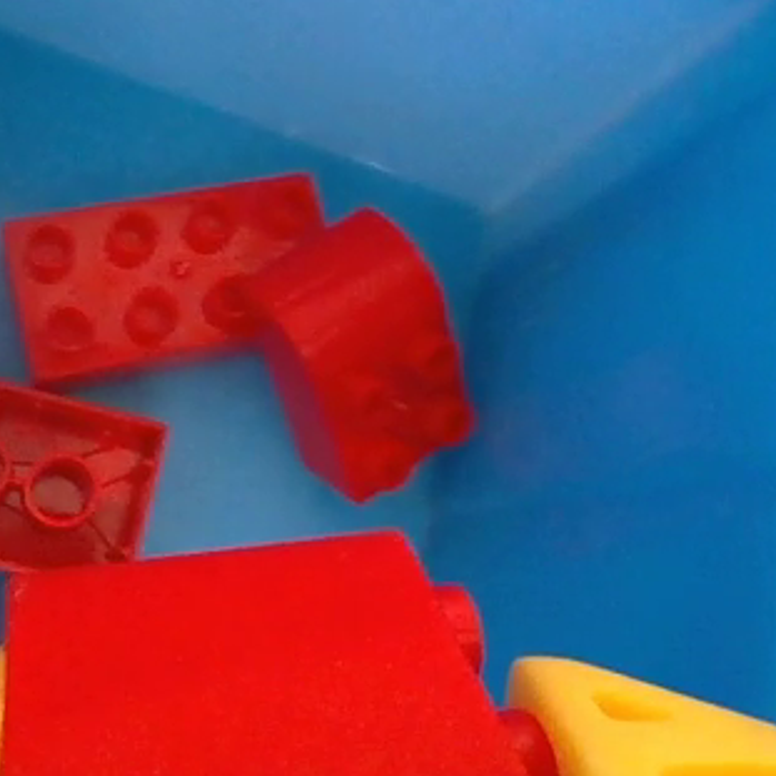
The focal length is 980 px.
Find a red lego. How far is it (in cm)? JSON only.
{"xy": [260, 742], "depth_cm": 7.1}
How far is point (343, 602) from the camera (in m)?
0.084
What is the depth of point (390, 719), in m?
0.073
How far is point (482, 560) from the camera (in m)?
0.181
